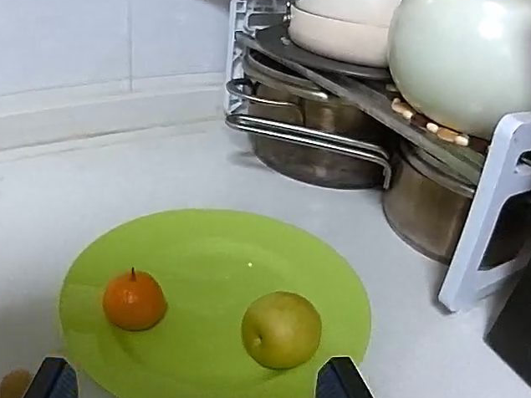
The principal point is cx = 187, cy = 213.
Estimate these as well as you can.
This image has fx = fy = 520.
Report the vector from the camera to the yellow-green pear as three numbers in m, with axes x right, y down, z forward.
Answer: (0.052, 0.061, 0.304)
